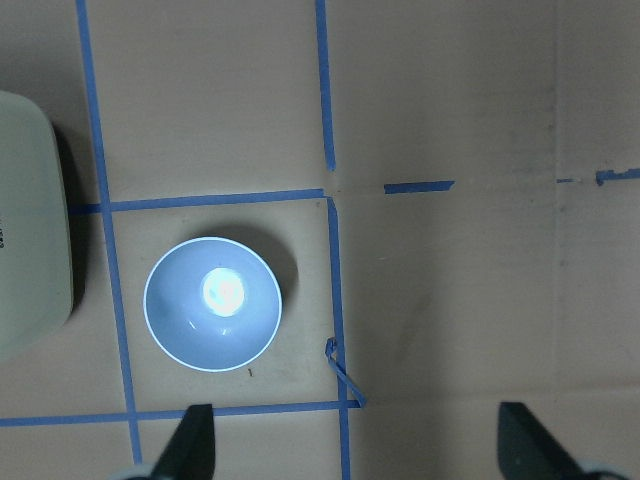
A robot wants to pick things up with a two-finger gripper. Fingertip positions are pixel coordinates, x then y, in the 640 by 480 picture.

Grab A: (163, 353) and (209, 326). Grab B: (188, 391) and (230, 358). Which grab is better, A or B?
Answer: A

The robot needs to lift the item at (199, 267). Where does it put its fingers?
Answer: [[142, 318], [208, 289]]

